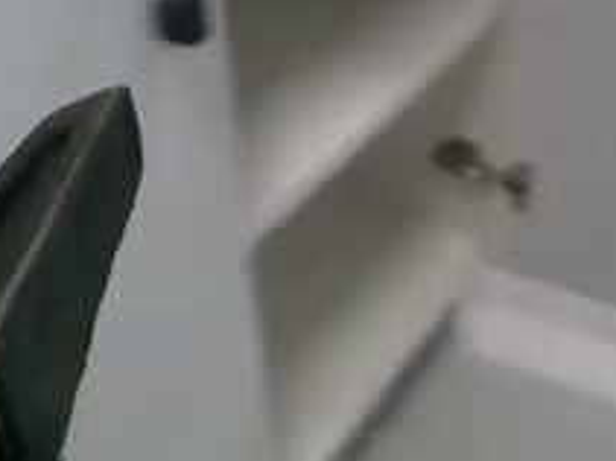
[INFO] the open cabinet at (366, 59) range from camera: 76.1 centimetres
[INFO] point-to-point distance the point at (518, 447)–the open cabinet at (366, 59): 43.1 centimetres
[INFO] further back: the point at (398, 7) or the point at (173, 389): The point at (398, 7)
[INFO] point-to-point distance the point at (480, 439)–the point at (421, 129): 31.6 centimetres
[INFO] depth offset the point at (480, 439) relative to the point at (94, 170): 84.0 centimetres
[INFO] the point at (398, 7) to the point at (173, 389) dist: 41.2 centimetres
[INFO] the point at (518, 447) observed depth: 94.6 centimetres
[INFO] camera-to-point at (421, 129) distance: 89.1 centimetres
